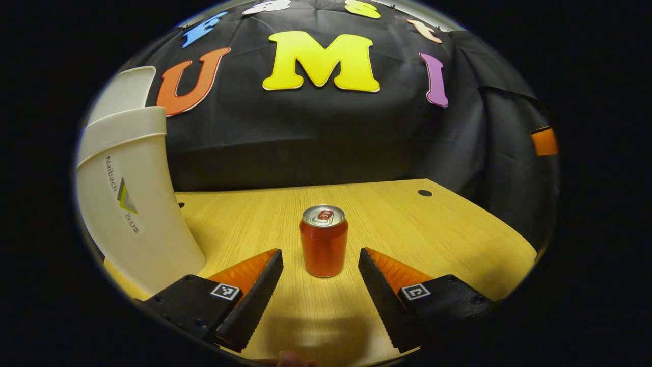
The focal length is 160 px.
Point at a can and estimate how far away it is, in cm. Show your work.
Pixel: (324, 241)
Endpoints: (301, 241), (346, 241)
Size in pixels = 346 - 301 = 45 px
True size ≈ 5.2 cm
Depth = focal length * true size / size in pixels = 160 * 5.2 / 45 = 18.5 cm
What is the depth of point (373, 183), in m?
0.575
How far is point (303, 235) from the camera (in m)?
0.176
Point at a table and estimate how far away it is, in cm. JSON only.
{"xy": [437, 230], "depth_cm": 29.8}
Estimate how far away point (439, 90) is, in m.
0.397
